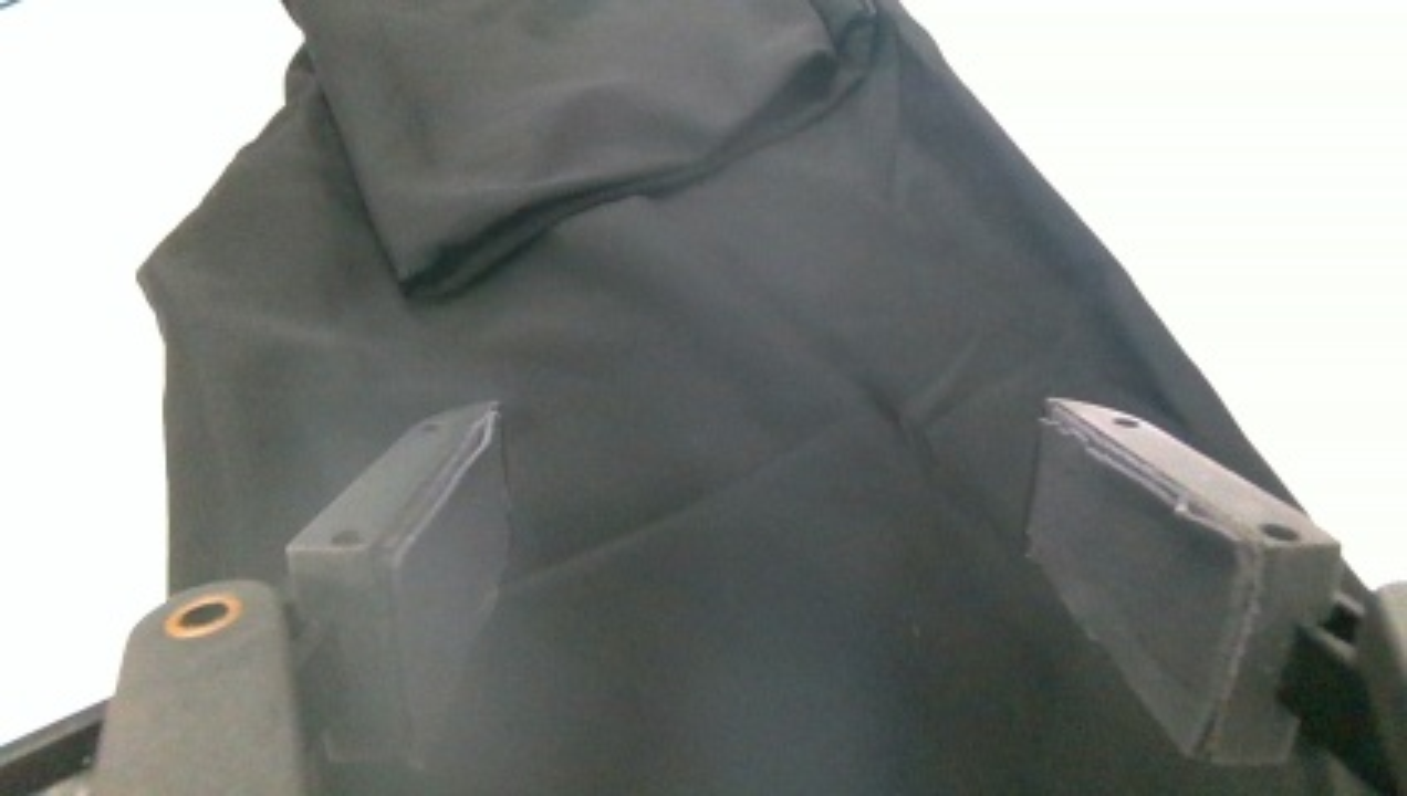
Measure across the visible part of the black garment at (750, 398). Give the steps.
True size ~ 22.0 cm
Edges: (167, 398), (1216, 398)
Apparent size = 1216 - 167 = 1049 px
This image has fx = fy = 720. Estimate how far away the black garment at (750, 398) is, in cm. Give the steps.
Distance = focal length * true size / apparent size = 720 * 22.0 / 1049 = 15.1 cm
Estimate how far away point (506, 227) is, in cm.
18.0
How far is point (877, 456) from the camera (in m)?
0.143
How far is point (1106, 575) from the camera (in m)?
0.080
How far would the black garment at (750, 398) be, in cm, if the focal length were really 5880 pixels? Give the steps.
Distance = focal length * true size / apparent size = 5880 * 22.0 / 1049 = 123.3 cm
